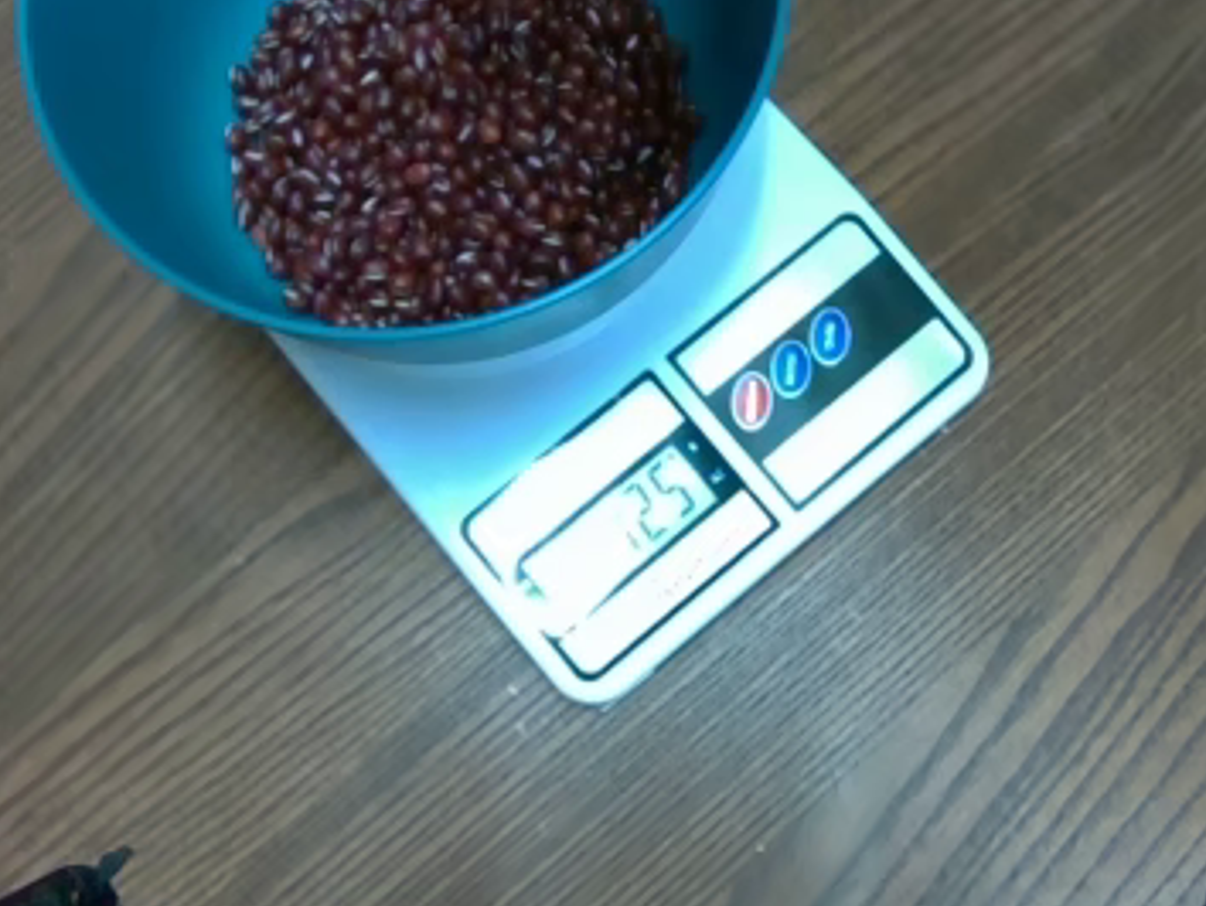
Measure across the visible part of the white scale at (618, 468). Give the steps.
Physical size ≈ 15.2 cm
Edge pixels: (430, 533), (852, 188)
Size in the image = sqrt((852 - 430)^2 + (533 - 188)^2) = 545 px
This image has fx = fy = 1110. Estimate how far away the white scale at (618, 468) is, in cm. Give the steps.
Distance from the camera = focal length * physical size / size in the image = 1110 * 15.2 / 545 = 31.0 cm
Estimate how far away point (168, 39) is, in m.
0.28
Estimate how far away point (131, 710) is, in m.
0.31
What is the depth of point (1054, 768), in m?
0.30
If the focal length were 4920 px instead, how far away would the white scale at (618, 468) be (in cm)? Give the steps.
Distance from the camera = focal length * physical size / size in the image = 4920 * 15.2 / 545 = 137.2 cm
